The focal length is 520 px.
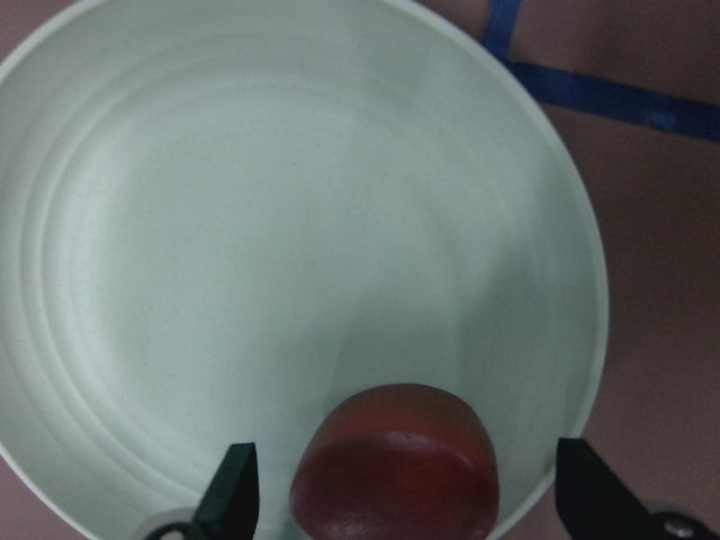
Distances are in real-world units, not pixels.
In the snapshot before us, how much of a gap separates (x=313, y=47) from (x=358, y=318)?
0.084m

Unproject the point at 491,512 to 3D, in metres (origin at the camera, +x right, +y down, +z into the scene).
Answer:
(0.037, 0.069, 0.151)

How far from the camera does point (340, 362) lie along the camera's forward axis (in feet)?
0.588

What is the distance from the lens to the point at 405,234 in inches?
6.50

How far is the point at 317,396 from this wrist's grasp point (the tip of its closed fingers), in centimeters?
3.9

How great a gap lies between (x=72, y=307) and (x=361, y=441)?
0.110 m

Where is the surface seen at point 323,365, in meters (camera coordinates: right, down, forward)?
(-0.014, 0.032, 0.180)

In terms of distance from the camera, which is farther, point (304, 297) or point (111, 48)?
point (304, 297)

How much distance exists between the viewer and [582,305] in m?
0.147

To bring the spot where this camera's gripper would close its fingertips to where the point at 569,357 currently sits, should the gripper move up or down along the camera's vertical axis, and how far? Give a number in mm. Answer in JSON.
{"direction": "up", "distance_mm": 32}

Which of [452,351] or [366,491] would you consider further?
[452,351]

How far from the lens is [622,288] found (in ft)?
0.553

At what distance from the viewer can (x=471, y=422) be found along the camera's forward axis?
16.5 cm

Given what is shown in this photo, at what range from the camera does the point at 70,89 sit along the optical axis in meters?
0.150

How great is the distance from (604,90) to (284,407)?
5.73 inches

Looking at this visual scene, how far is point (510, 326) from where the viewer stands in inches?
6.53

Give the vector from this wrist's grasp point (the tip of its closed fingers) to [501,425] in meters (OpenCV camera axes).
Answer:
(0.033, -0.007, 0.011)

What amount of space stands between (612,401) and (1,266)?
0.685ft

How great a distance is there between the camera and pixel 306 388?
183 mm

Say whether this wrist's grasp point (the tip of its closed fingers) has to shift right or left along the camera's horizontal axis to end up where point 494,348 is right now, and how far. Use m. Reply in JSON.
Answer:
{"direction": "right", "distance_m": 0.030}

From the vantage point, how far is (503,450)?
0.170 metres

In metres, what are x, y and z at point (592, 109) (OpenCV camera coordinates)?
(0.068, -0.048, 0.154)

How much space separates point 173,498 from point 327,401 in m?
0.069

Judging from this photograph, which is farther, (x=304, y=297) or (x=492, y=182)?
(x=304, y=297)

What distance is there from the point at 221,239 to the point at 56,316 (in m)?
0.065
